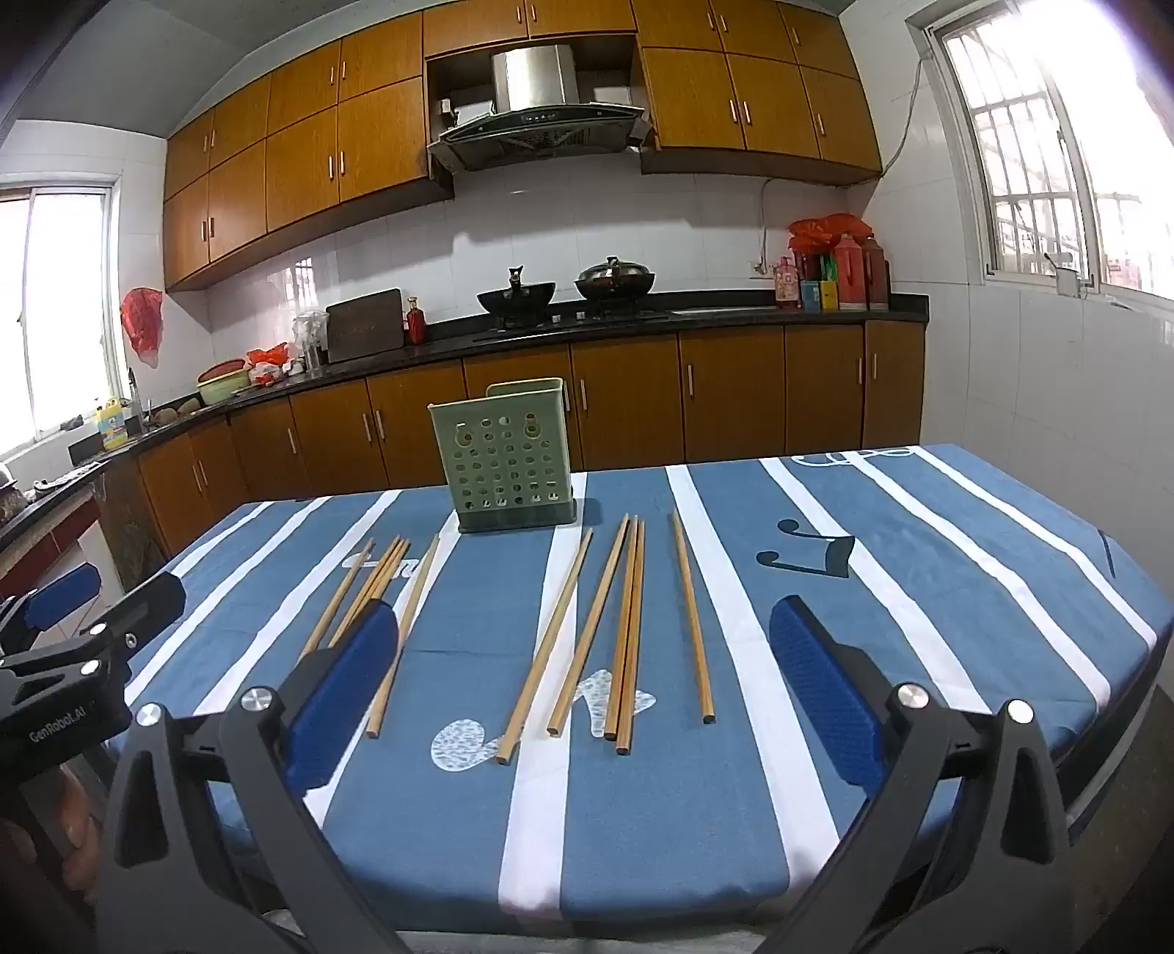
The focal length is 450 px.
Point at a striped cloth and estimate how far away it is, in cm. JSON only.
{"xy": [523, 842], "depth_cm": 16.1}
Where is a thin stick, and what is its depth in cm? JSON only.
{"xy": [511, 737], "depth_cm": 22.3}
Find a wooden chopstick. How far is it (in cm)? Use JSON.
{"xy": [682, 548], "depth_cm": 39.8}
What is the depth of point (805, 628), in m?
0.090
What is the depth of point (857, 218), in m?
1.687
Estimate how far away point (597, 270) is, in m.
1.630
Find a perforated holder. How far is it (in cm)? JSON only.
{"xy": [503, 442], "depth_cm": 43.7}
